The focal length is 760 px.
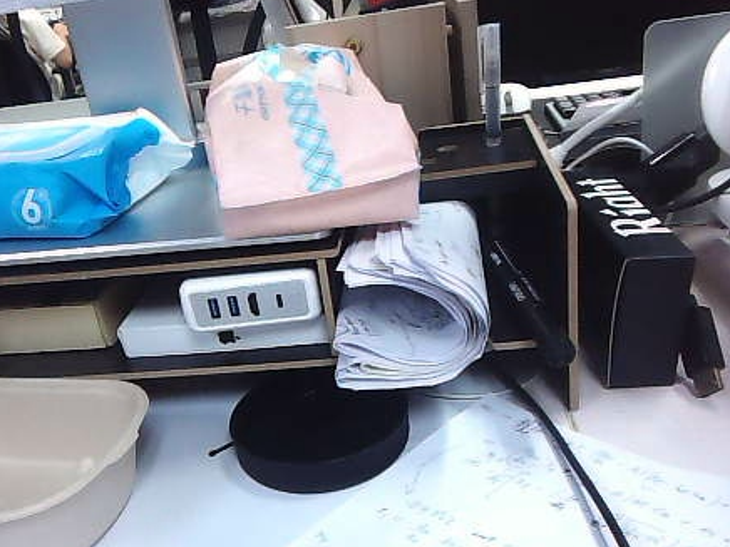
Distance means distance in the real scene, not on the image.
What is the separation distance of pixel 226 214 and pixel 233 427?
0.120m

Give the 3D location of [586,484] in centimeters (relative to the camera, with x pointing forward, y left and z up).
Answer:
(36.9, -10.5, -10.1)

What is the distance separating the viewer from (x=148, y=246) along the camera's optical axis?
1.337 ft

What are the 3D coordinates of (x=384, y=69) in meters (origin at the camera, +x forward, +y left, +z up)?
(0.579, -0.014, 0.153)

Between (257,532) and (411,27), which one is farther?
(411,27)

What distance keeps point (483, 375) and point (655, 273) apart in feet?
0.382

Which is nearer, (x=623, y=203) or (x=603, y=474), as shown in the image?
(x=603, y=474)

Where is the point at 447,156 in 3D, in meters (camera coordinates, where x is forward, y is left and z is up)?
(0.508, -0.054, 0.077)

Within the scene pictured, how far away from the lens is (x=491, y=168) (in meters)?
0.477

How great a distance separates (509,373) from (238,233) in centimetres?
19.0

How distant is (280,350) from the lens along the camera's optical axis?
1.434 feet

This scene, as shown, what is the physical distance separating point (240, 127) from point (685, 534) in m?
0.280

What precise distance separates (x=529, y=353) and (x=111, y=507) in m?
0.267

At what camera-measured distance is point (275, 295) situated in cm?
41.4

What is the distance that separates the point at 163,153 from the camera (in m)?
0.485

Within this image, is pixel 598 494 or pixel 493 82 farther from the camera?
pixel 493 82

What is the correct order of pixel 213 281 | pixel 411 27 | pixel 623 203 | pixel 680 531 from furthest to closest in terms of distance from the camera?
pixel 411 27 → pixel 623 203 → pixel 213 281 → pixel 680 531

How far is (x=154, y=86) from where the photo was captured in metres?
0.533

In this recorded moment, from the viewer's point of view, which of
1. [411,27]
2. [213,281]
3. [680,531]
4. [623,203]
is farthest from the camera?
[411,27]

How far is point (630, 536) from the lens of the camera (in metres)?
0.341

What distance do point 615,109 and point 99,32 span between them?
393mm

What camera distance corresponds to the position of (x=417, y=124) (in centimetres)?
59.6

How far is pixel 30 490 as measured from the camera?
410 mm
